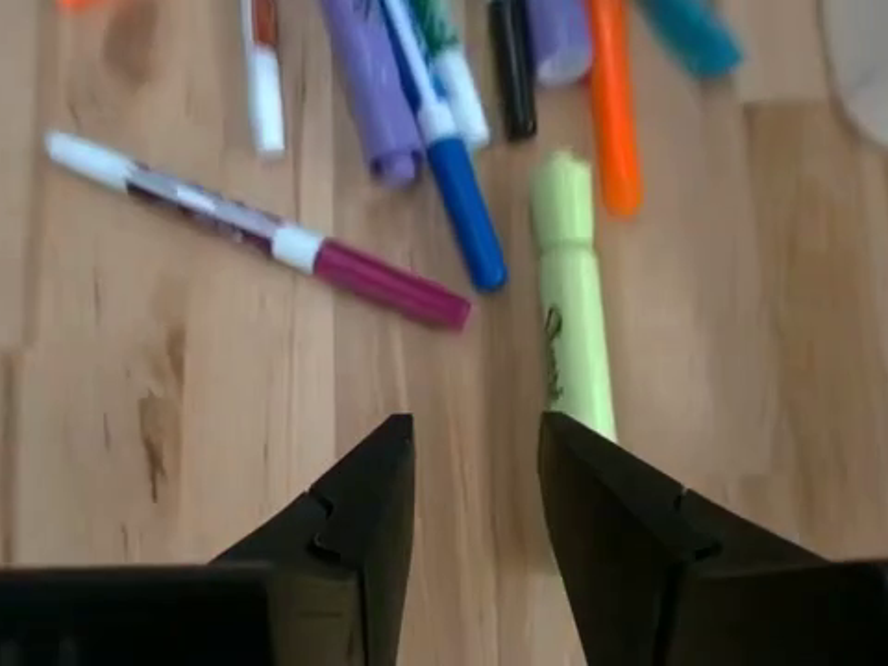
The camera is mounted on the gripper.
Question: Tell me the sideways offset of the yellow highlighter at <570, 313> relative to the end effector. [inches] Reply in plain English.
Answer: The left-right offset of the yellow highlighter at <570, 313> with respect to the end effector is 1.2 inches right.

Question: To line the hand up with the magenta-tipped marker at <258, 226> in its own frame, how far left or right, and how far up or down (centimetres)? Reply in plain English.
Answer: The sideways and vertical offset from the gripper's axis to the magenta-tipped marker at <258, 226> is 5.9 centimetres left and 2.4 centimetres up.

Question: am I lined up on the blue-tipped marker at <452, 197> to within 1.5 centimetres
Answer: No

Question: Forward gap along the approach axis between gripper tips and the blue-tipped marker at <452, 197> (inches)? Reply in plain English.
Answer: Projected onto the approach axis, the distance from the fingertips to the blue-tipped marker at <452, 197> comes to 3.3 inches.

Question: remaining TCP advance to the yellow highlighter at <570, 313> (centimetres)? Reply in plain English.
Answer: Counting only the direction the gripper points, the yellow highlighter at <570, 313> is ahead of the jaw tips by 6.1 centimetres.

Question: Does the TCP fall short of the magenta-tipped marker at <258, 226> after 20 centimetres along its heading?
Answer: No

